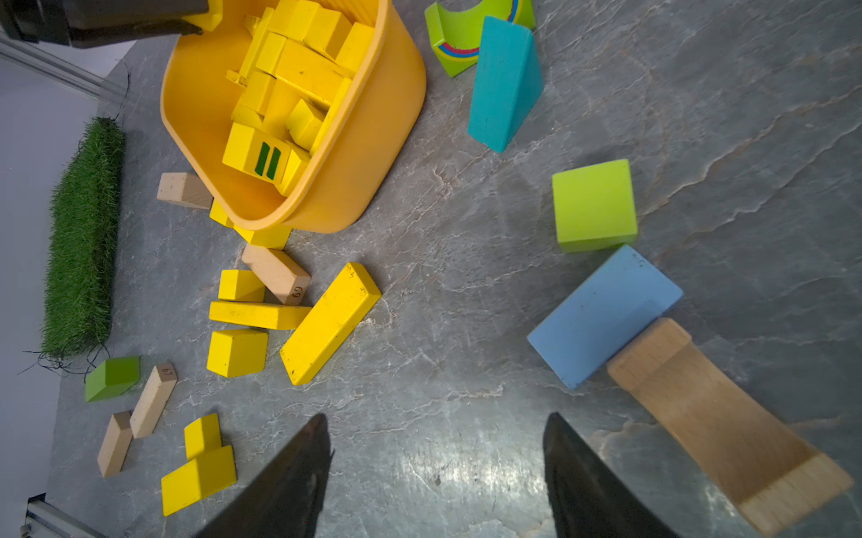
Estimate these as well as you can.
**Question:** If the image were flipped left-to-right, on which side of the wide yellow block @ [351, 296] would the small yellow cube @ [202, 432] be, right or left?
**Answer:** right

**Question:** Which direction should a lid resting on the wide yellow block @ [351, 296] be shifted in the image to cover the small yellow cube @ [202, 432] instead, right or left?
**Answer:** left

